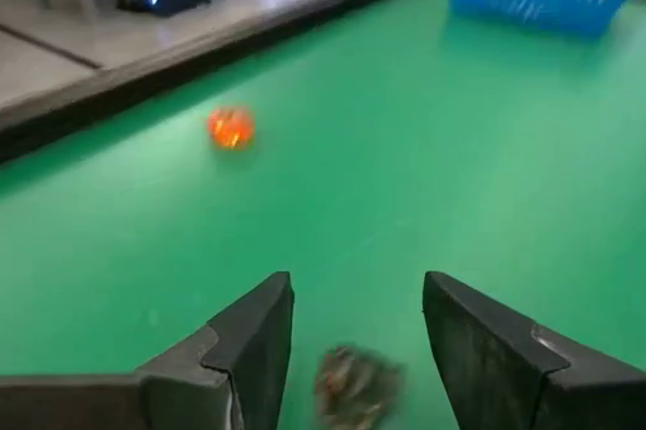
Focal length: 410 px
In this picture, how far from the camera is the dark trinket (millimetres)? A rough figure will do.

120 mm

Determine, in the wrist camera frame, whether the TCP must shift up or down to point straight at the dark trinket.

down

